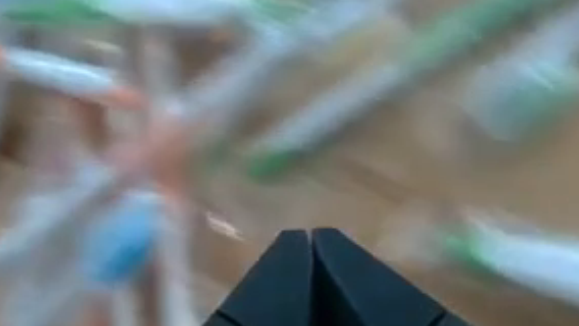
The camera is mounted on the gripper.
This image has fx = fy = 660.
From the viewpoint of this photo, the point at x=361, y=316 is 7.4 cm away.
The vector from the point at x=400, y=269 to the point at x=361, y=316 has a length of 12.1 cm.
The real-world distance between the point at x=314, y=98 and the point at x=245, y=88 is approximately 2.3 cm.
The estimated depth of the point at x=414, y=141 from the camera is 20.1 cm.
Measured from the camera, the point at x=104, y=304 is 21.4 cm away.
